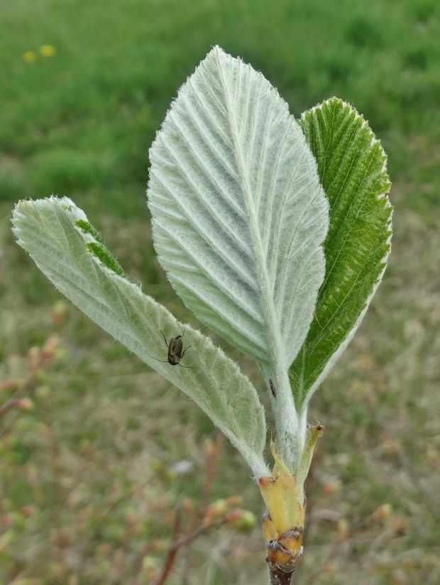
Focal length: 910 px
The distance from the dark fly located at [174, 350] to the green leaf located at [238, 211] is 3 centimeters.
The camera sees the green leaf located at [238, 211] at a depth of 17 centimeters.
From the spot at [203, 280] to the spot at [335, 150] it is 4 centimeters.
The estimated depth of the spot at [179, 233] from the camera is 17 centimeters.
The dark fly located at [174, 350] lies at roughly 16 centimeters from the camera.
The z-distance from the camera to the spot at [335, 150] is 17 centimeters.
